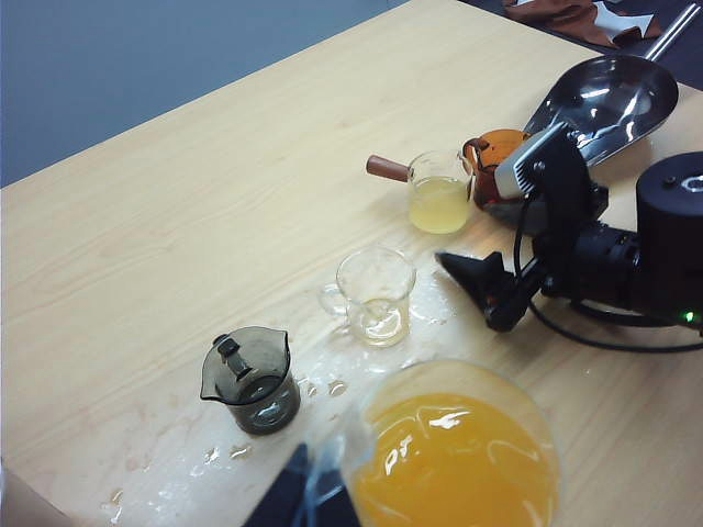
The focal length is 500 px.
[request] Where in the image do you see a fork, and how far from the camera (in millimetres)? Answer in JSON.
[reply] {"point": null, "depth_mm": null}
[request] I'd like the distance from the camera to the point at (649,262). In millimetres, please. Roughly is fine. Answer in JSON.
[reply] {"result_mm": 303}
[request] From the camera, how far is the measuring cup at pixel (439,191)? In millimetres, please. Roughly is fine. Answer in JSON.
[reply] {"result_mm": 458}
